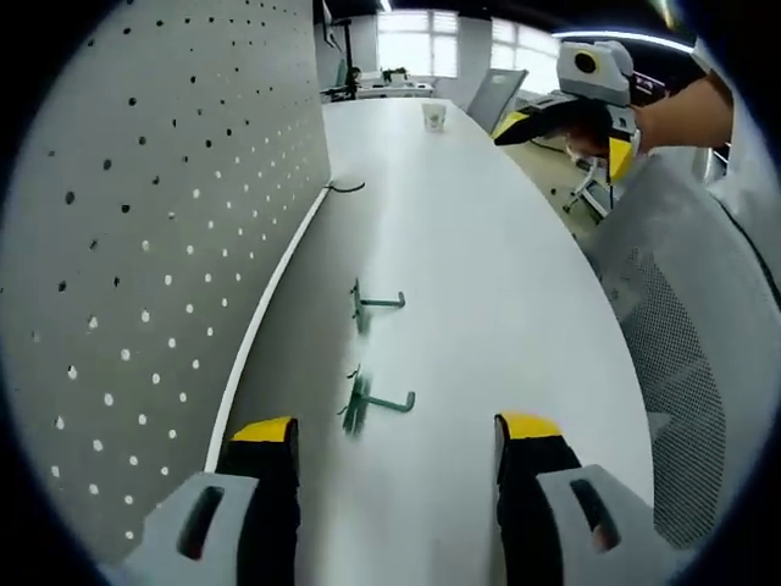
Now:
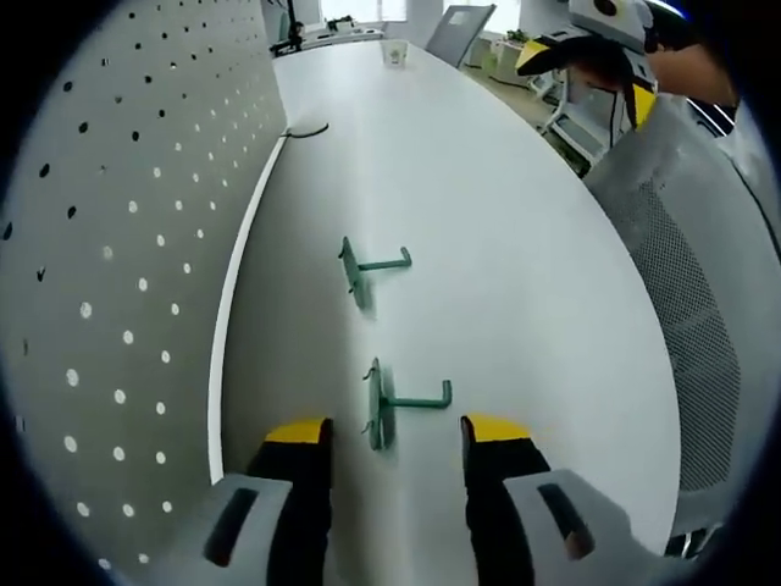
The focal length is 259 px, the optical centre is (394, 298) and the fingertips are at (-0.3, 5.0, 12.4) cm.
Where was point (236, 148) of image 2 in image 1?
[270, 184]
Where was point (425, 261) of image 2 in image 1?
[416, 304]
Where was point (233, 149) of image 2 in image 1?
[268, 185]
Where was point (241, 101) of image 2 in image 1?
[281, 142]
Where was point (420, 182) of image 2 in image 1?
[429, 241]
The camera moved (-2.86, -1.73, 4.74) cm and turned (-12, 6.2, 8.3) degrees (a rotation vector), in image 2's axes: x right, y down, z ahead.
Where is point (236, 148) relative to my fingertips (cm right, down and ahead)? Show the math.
Same point in image 1: (270, 184)
Lens distortion: too large to triangulate
Depth by eye ~ 15.4 cm
Right of the camera ~ -12.9 cm
Down from the camera ~ -12.2 cm
Offset = (right, down, depth) - fingertips = (-12.9, -12.2, 15.4) - (-0.3, 5.0, 12.4) = (-12.6, -17.2, 3.0) cm
Between the fingers? no
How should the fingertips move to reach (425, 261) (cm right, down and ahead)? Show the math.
Same point in image 1: (416, 304)
Lens distortion: small
Corrected for the turn = (416, 304) rotated by (12, -6.2, -8.3) degrees = (385, 248)
Disparity in x = 385 - 425 = -40 px
Pixels from centre = 385 - 394 = -9 px
Depth = (focal length * move right - pixels from centre * move ahead) / disparity = (259 * (-2.86) - (-9) * 4.74) / (-40) = (-740.74 - (-42.66)) / (-40) = -698.08 / (-40) = 17.5 cm
Right of the camera = (x - centre x) * depth / focal length = (425 - 394) * 17.5 / 259 = 2.1 cm
Down from the camera = (y - centre y) * depth / focal length = (261 - 298) * 17.5 / 259 = -2.5 cm
Offset = (right, down, depth) - fingertips = (2.1, -2.5, 17.5) - (-0.3, 5.0, 12.4) = (2.4, -7.5, 5.1) cm
Between the fingers? no
